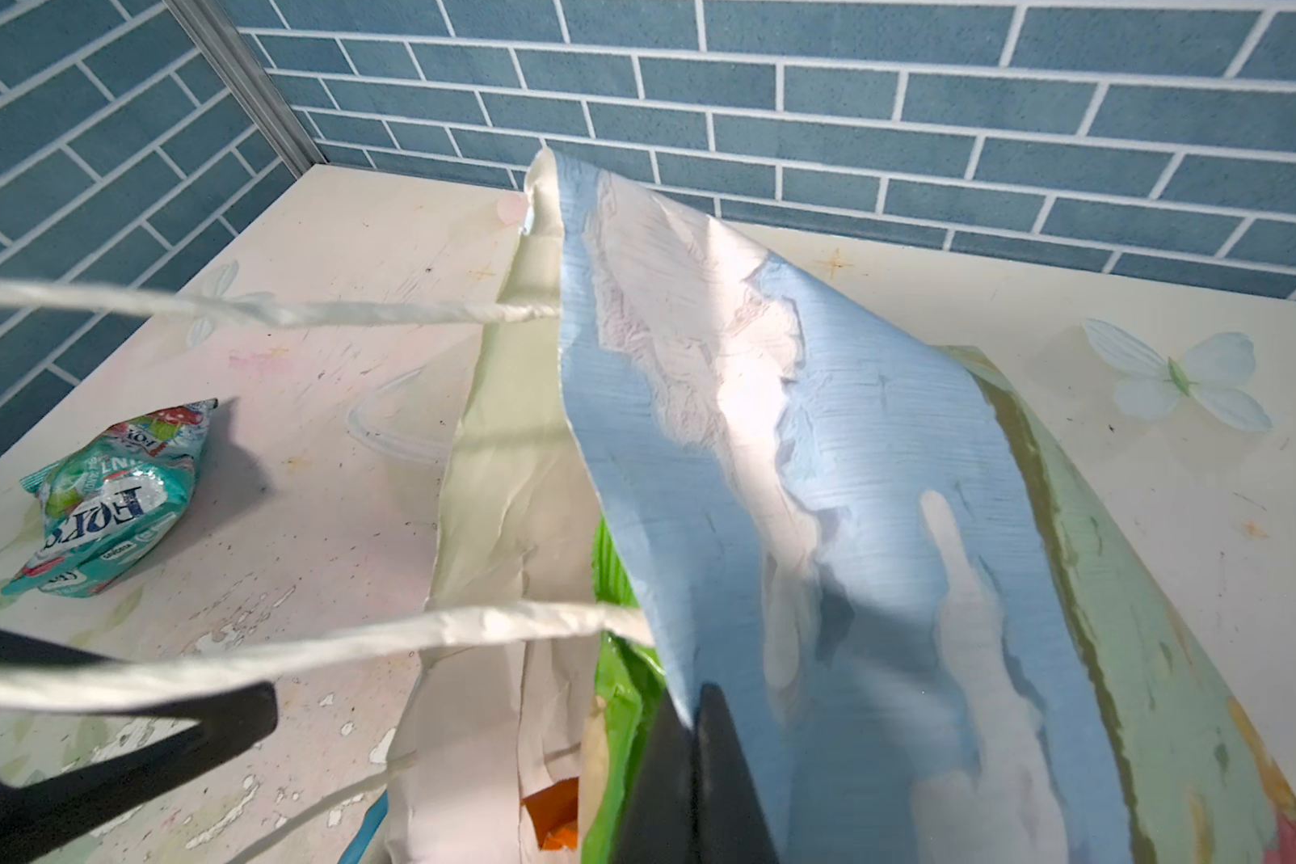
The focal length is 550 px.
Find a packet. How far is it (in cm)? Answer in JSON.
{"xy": [115, 495], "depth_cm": 35.4}
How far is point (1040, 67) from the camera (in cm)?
35.2
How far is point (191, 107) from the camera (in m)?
0.587
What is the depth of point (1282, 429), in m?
0.345
